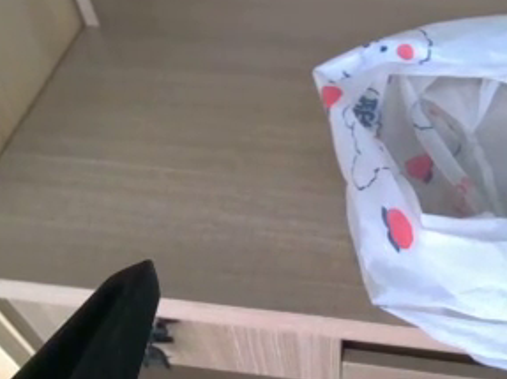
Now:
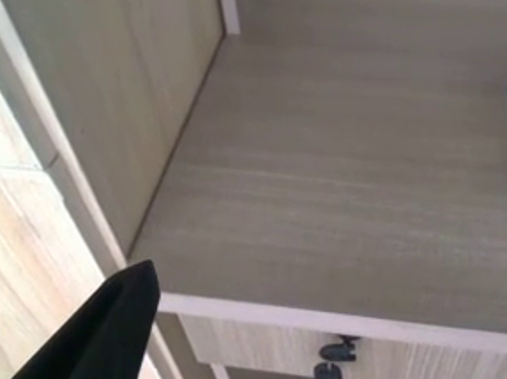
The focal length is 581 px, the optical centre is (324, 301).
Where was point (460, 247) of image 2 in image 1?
[268, 230]
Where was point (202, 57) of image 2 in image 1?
[49, 49]
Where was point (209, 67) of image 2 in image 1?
[61, 59]
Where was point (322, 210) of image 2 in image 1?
[141, 196]
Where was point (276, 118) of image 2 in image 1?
[116, 108]
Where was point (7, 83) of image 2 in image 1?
out of view
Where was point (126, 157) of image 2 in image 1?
out of view
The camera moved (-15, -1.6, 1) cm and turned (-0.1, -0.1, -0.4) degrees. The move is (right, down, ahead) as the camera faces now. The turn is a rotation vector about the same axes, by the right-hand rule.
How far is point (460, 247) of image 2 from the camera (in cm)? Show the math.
Match in image 1: (268, 230)
Lens distortion: small
Without the rotation = (268, 230) rotated by (0.1, 0.1, 0.4) degrees = (270, 229)
Disparity in x = 270 - 460 = -190 px
Pixels from centre = 270 - 324 = -54 px
Depth = (focal length * move right - pixels from centre * move ahead) / disparity = (581 * (-15) - (-54) * 1) / (-190) = (-8715 - (-54)) / (-190) = -8661 / (-190) = 45.6 cm
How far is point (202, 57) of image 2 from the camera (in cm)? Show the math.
Match in image 1: (49, 49)
Lens distortion: small
Without the rotation = (49, 49) rotated by (0.1, 0.1, 0.4) degrees = (52, 46)
Disparity in x = 52 - 202 = -150 px
Pixels from centre = 52 - 324 = -272 px
Depth = (focal length * move right - pixels from centre * move ahead) / disparity = (581 * (-15) - (-272) * 1) / (-150) = (-8715 - (-272)) / (-150) = -8443 / (-150) = 56.3 cm
